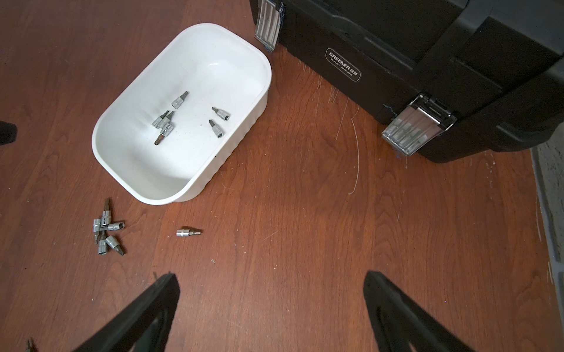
<question>What lateral and vertical jog brings the TCP onto the line toward the big black toolbox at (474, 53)? In meters, please. Round it. Number only. Positive means right and down.</question>
<answer>0.17, -0.10</answer>
<question>If I wanted my jaws lined up with the white storage box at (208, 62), how far would I slide sideways? In meters, please. Round it. Number only. Use signs: + is right.</question>
<answer>-0.12</answer>
<question>how far is the big black toolbox in front of gripper along the direction its pointing
In meters, please. Round it. Number only.</question>
<answer>0.13</answer>
